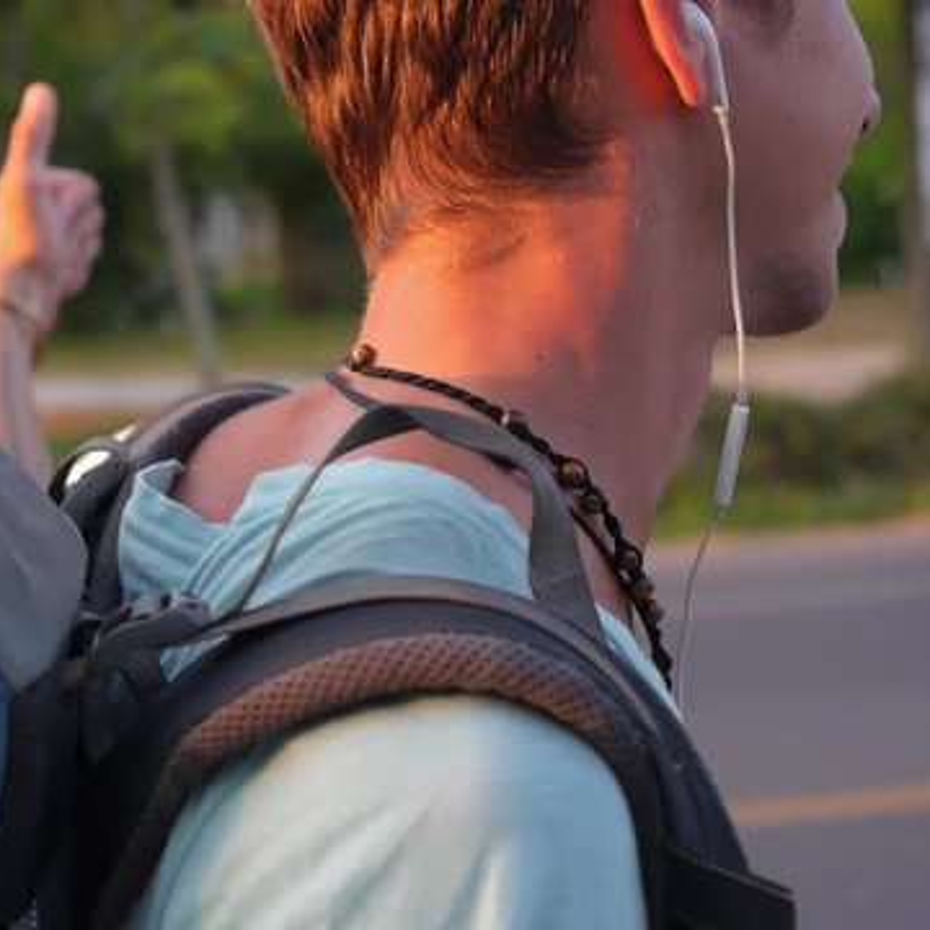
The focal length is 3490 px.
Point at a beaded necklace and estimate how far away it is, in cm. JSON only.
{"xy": [567, 481], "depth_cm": 131.5}
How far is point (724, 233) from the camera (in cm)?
132.3
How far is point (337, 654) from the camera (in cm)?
116.2
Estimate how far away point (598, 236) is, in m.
1.300
